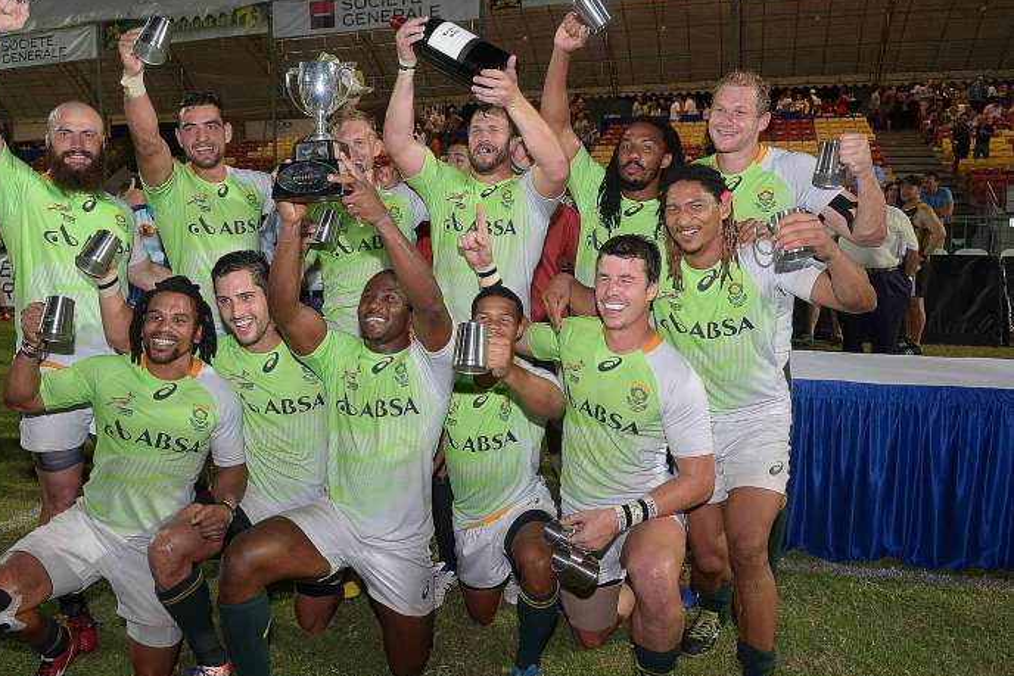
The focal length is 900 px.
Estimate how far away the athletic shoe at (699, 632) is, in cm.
399.2
